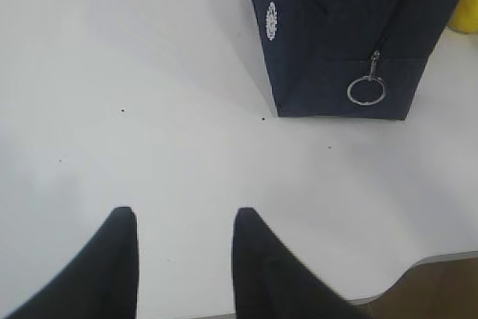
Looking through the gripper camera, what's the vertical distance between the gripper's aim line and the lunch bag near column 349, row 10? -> 22 millimetres up
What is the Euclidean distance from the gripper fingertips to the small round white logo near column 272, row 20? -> approximately 361 millimetres
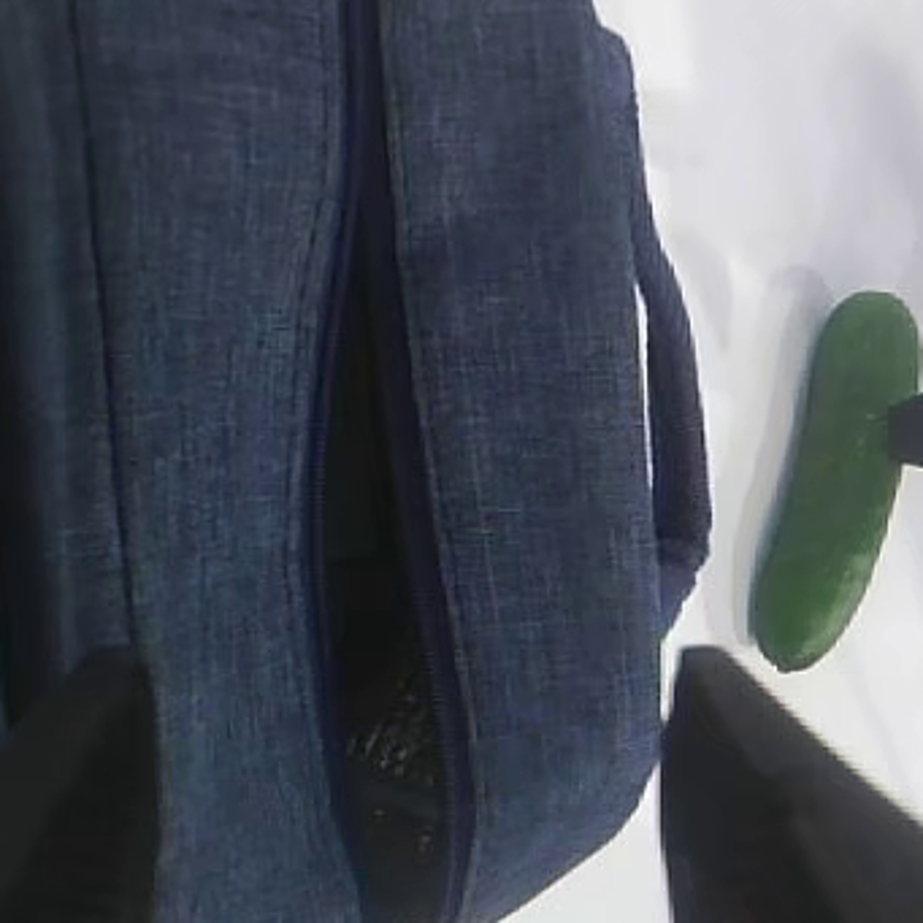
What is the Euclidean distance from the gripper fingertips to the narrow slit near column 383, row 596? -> approximately 110 millimetres
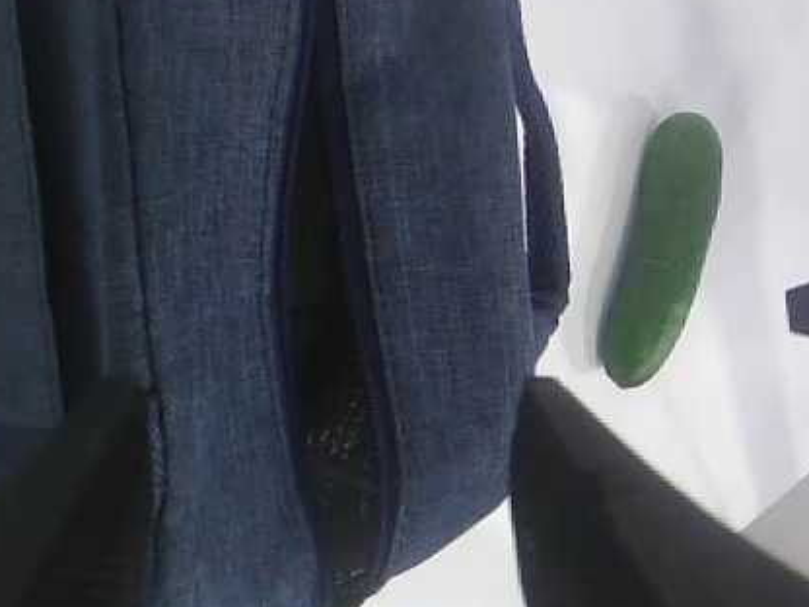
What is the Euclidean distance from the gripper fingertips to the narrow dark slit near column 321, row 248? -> approximately 111 millimetres
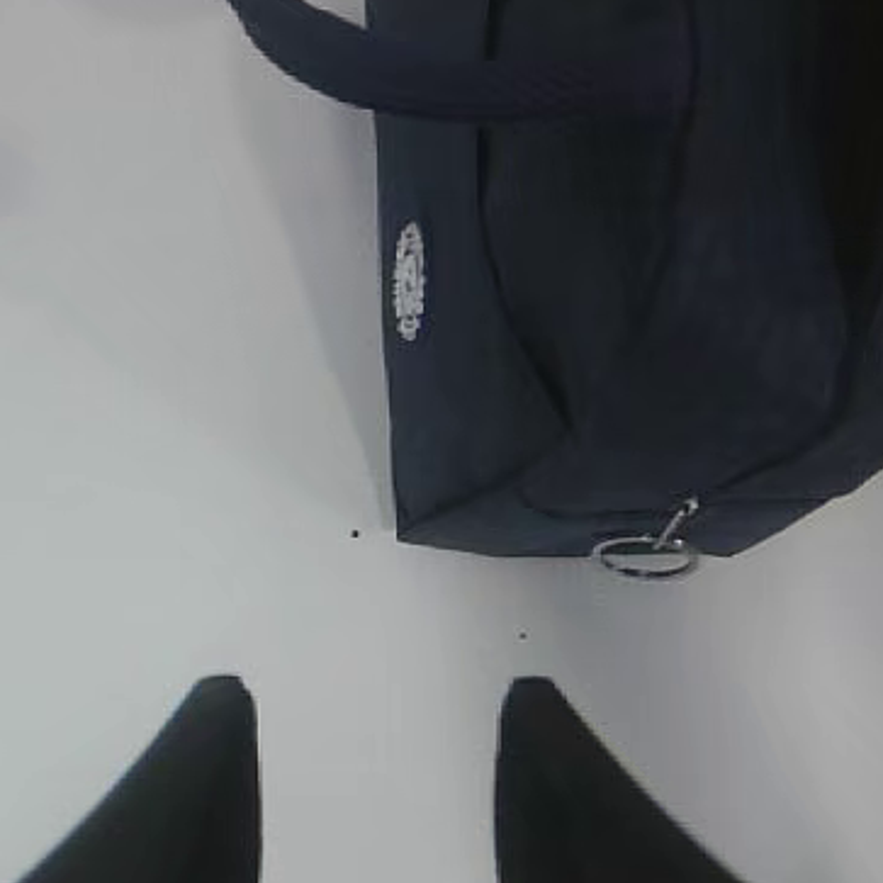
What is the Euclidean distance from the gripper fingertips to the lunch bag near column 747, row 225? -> approximately 156 millimetres
